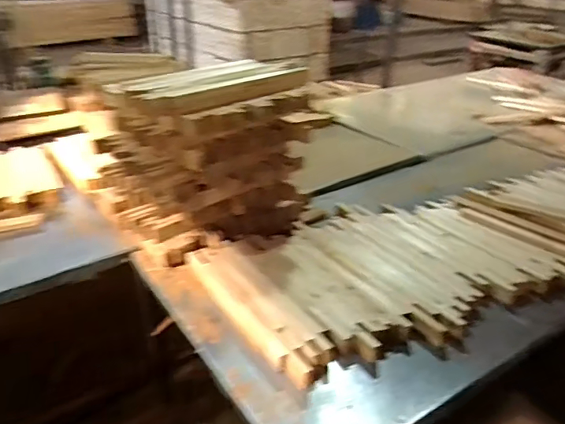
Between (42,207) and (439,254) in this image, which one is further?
(42,207)

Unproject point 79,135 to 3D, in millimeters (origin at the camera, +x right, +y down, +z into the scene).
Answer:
(-954, -362, 2334)

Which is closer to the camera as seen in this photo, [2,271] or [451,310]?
[451,310]

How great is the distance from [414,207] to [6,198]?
1428 millimetres

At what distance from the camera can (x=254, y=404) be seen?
40.44 inches

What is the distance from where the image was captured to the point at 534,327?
134.0 cm

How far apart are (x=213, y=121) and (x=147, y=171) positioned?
229mm

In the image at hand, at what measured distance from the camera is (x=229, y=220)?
5.145 ft

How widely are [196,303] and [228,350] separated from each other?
7.44 inches

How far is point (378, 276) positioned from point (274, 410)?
490 millimetres

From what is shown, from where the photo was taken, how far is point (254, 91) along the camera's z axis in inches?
56.53

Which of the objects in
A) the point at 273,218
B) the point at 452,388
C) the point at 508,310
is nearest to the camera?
the point at 452,388

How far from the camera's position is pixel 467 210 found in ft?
5.54

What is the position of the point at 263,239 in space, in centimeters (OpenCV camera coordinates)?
(-5.8, 8.3, 151.8)

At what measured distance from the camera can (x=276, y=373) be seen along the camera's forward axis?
1.08 meters

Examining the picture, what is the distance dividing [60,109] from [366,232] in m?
1.91

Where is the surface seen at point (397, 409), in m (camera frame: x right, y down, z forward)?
(0.238, 0.408, 1.023)

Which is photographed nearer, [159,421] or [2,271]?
[2,271]

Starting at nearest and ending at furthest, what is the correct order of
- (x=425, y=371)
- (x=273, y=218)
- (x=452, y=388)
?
1. (x=452, y=388)
2. (x=425, y=371)
3. (x=273, y=218)

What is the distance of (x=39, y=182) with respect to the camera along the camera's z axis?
5.945 ft

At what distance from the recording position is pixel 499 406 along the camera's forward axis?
1.73m

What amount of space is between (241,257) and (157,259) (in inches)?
9.48

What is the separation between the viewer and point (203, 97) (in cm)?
131.3
